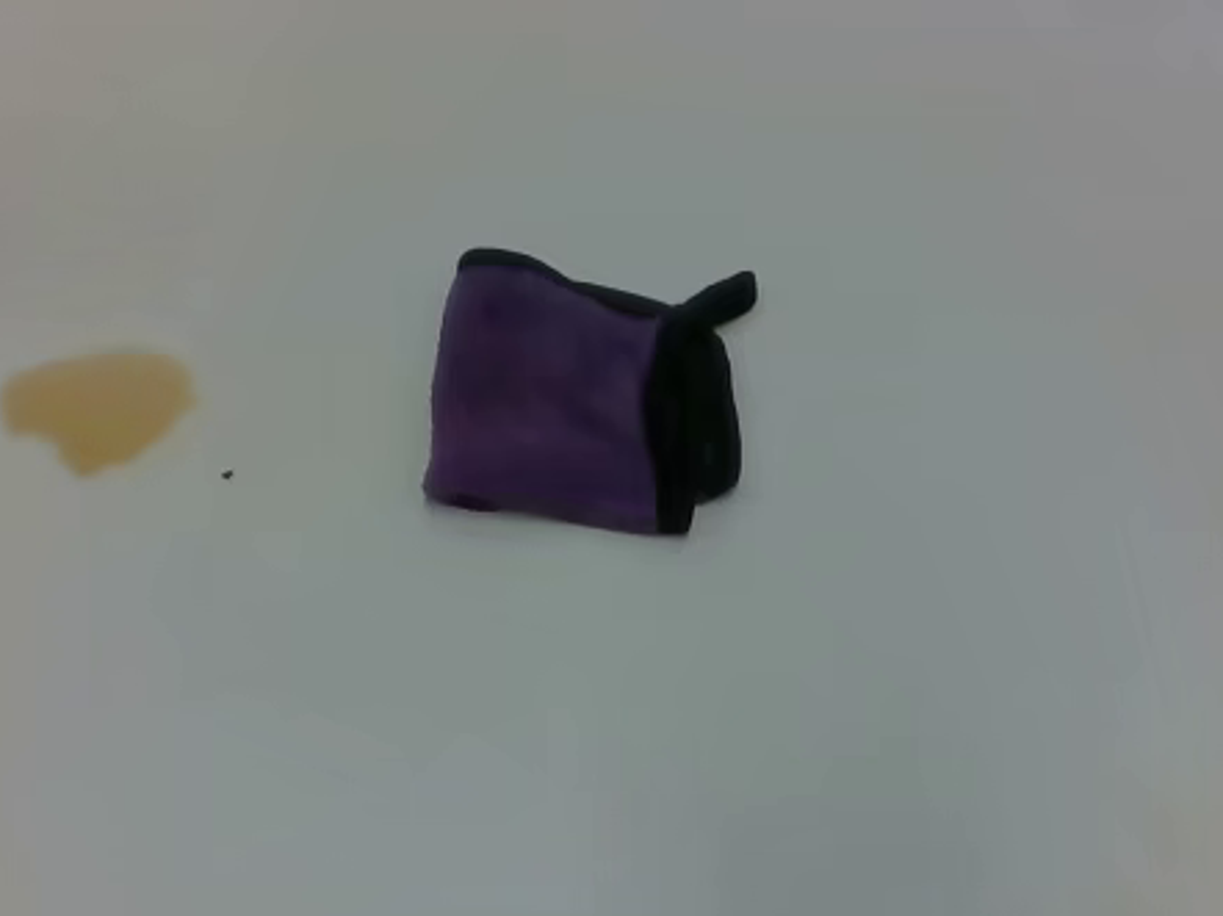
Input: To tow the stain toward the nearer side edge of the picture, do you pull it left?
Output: Yes
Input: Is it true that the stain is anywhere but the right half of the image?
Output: Yes
